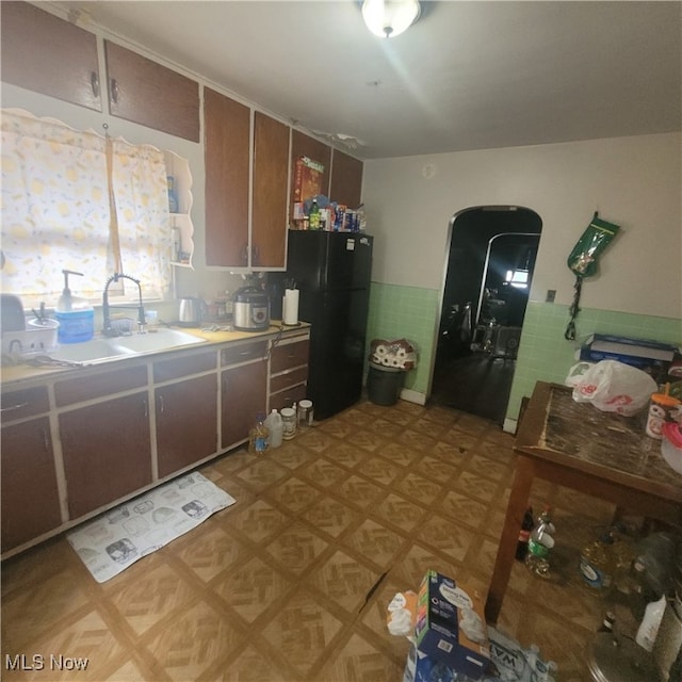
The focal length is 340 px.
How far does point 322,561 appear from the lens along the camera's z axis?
163cm

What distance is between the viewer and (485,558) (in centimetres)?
171

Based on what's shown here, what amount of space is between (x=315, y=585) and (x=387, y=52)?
2.50m

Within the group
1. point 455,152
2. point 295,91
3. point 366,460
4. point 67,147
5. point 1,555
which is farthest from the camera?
point 455,152

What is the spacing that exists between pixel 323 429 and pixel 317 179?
2.16 m

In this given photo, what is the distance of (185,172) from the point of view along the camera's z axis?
2143mm

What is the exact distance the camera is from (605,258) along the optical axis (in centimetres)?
255

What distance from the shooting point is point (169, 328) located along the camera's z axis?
2.26 m

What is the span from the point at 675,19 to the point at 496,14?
66cm

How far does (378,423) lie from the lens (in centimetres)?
305

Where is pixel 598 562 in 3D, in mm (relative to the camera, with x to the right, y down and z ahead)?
(1273, 1093, 1672)

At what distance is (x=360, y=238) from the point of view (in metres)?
2.96

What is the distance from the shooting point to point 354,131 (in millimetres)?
2715

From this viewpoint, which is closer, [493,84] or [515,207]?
[493,84]

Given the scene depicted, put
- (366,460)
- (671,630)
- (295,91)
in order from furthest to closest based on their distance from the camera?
(366,460) → (295,91) → (671,630)

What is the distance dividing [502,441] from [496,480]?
2.05 ft

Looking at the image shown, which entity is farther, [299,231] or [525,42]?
[299,231]

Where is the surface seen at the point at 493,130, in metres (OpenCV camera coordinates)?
(1.12, -1.54, 2.48)

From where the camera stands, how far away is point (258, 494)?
204 centimetres

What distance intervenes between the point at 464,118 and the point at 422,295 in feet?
4.96

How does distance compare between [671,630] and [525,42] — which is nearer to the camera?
[671,630]

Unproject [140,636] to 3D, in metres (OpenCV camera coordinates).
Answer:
(-0.75, 1.11, 1.26)

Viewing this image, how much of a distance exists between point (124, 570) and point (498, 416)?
10.4 feet
